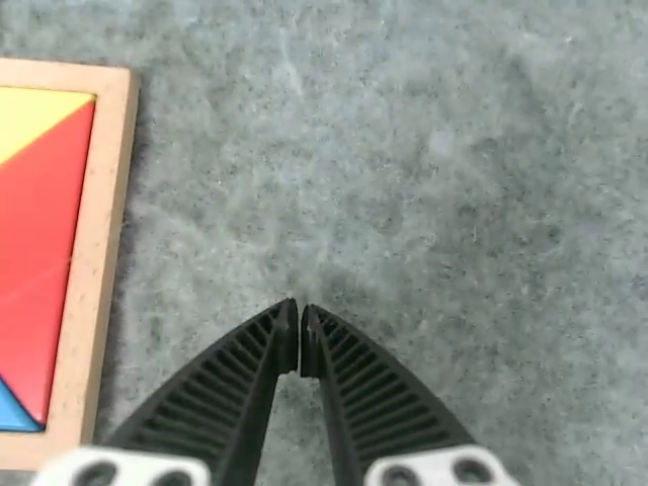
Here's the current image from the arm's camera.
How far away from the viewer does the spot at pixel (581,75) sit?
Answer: About 6.3 inches.
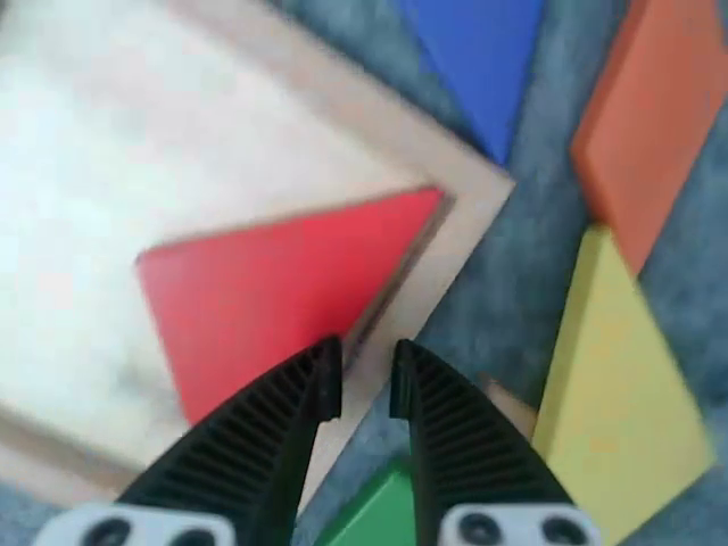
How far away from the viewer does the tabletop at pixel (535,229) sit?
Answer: About 4.8 inches.
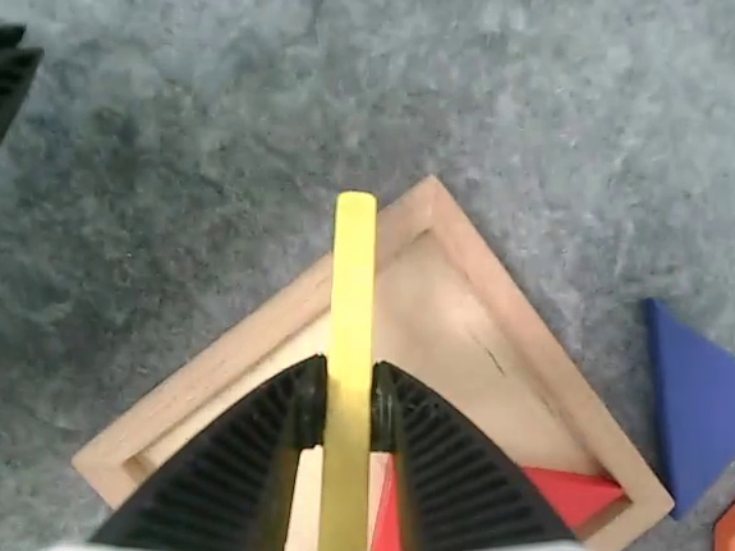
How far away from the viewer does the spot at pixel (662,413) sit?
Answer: About 6.8 inches.
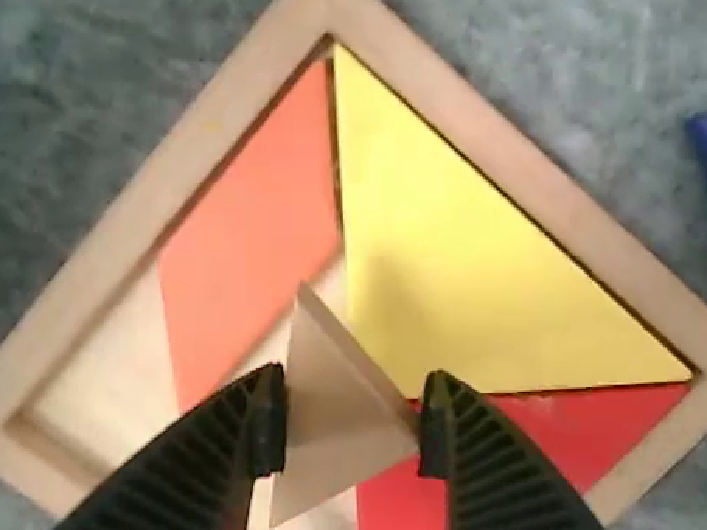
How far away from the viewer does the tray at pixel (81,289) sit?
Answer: About 5.4 inches.
